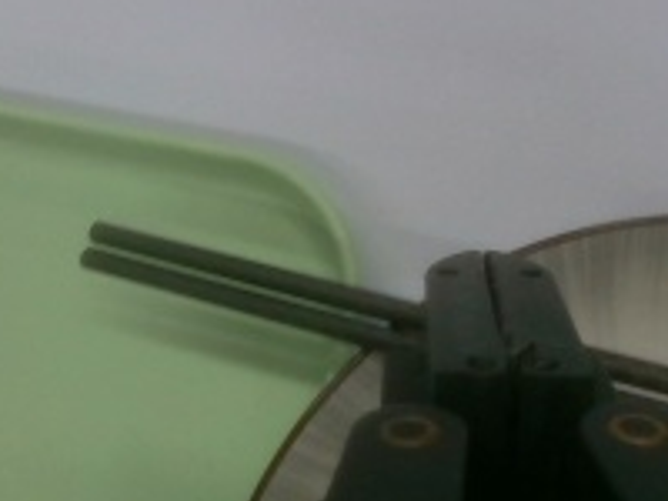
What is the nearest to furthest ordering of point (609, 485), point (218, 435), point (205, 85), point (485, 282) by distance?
point (609, 485), point (485, 282), point (218, 435), point (205, 85)

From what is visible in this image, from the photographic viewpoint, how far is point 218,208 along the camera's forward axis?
6.77 inches

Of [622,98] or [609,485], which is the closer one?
[609,485]

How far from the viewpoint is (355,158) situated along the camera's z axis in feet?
0.555

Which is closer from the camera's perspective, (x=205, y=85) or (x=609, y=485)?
(x=609, y=485)

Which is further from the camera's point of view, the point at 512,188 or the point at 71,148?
the point at 71,148

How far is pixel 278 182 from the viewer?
0.170m

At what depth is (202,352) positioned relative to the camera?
0.165 metres

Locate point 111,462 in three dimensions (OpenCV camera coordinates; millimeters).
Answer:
(-48, 46, 163)

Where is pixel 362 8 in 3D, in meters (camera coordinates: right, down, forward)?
(0.008, -0.061, 0.183)

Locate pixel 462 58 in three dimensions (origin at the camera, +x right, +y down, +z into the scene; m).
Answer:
(0.031, -0.046, 0.173)

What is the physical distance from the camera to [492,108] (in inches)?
6.57

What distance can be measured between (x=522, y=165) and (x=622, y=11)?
4.6 cm

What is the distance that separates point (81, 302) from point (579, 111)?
0.403 ft

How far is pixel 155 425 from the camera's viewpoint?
0.534ft

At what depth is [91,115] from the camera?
0.614 ft

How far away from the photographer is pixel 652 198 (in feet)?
0.500

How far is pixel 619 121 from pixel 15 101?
149 mm

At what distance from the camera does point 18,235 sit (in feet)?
0.600

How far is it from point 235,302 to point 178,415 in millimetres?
28

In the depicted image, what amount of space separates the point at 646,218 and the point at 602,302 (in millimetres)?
19

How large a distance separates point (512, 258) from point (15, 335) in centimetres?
12.3

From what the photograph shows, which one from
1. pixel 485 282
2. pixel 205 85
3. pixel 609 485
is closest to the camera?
pixel 609 485
